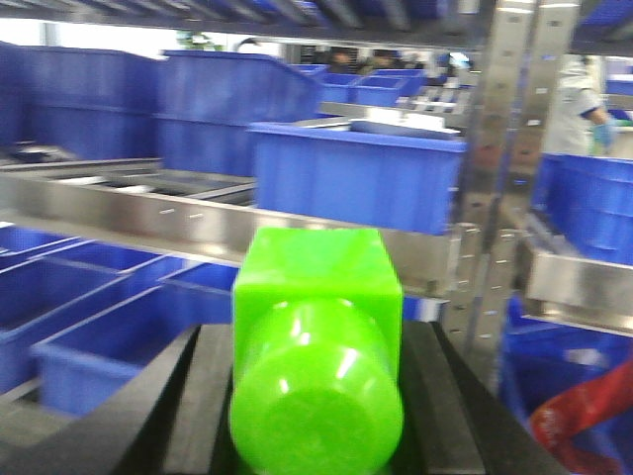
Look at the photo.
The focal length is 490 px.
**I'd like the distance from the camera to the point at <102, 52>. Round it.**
135 centimetres

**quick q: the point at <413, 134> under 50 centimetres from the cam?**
No

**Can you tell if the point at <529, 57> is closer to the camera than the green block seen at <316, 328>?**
No

